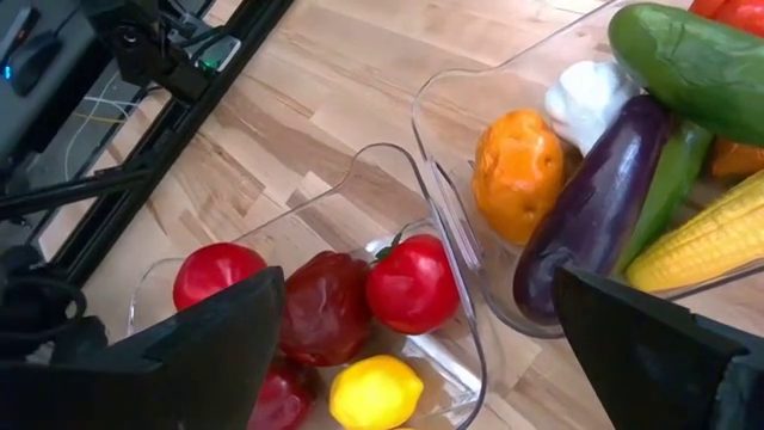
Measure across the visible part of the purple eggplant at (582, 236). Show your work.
True span ≈ 14.1 cm
Edge pixels: (527, 317), (668, 112)
Apparent span = √((668 − 527)² + (317 − 112)²) = 249 px
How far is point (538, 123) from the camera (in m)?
0.26
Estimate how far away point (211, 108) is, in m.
0.53
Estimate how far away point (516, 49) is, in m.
0.35
